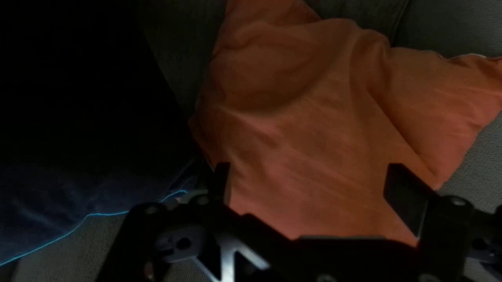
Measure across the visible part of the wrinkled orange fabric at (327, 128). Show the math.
Actual size ~ 33.4 cm
Opposite edges: (201, 90), (457, 167)
Size in pixels = sqrt((457 - 201)**2 + (167 - 90)**2) = 267 px
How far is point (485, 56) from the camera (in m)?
0.34
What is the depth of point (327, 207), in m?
0.30
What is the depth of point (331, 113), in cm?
30.6
